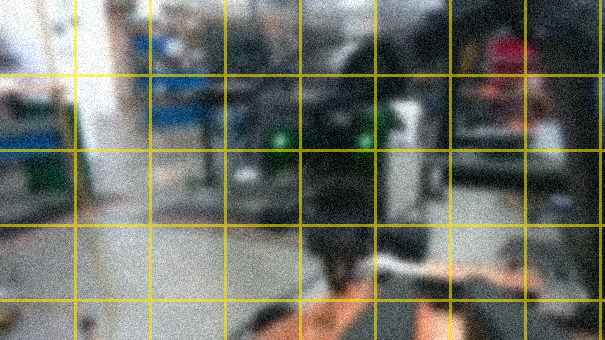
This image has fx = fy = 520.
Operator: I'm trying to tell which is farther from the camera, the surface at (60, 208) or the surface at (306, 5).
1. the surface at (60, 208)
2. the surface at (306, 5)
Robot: 2
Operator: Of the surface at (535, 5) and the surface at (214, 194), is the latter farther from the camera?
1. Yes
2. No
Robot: 1
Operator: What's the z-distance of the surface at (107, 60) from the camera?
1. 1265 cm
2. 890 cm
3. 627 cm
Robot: 3
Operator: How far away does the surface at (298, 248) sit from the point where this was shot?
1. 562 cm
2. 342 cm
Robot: 2
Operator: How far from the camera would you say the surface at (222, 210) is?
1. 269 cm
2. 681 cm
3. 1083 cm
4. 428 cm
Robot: 4
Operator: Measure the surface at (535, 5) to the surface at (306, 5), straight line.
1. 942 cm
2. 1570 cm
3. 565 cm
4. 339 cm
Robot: 3
